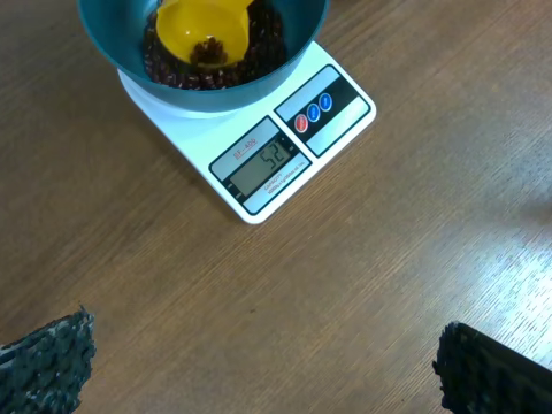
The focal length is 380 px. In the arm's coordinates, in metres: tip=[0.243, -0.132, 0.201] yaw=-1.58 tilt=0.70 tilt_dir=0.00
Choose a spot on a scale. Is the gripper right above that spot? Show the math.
Scale: pixel (283, 155)
Where the gripper would land: (272, 313)
Error right in the picture ≈ 0.008 m
Error up in the picture ≈ 0.127 m
Picture right, in the arm's axes = (cos(yaw), sin(yaw)) = (cos(-1.58), sin(-1.58)) = (-0.009, -1.000)
Picture up, in the arm's axes = (-sin(yaw), cos(yaw)) = (1.000, -0.009)
Move = error right * picture right + error up * picture up = 0.008 * (-0.009, -1.000) + 0.127 * (1.000, -0.009) = (0.127, -0.009) m
Goal = tip + move = (0.243, -0.132) + (0.127, -0.009) = (0.370, -0.141) m
Distance to move = sqrt(0.127^2 + (-0.009)^2) = 0.127 m
Lined up (within 0.02 m)? 0.127 >= 0.02, so no
